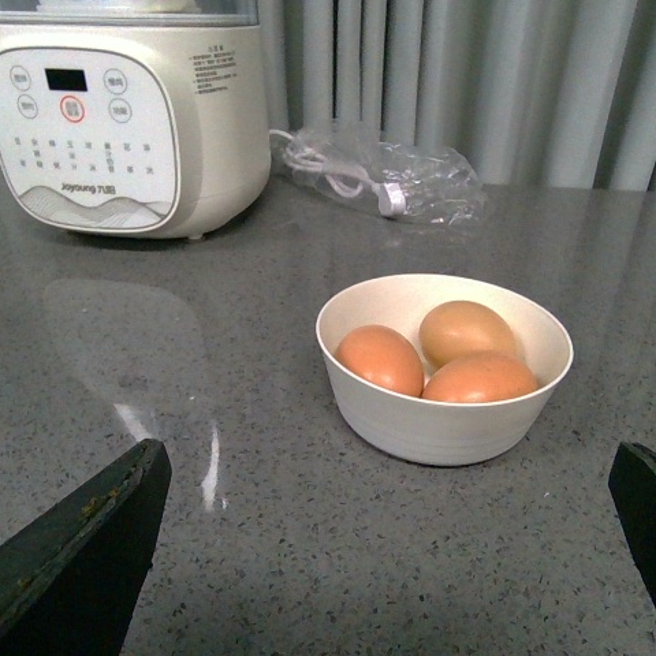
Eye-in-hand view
Q: Give me the width of the white bowl, please.
A: I'd put it at 10.4 cm.
Q: Between the egg @ (379,354) and the white bowl @ (424,431), what's the distance?
A: Just about 4.3 cm.
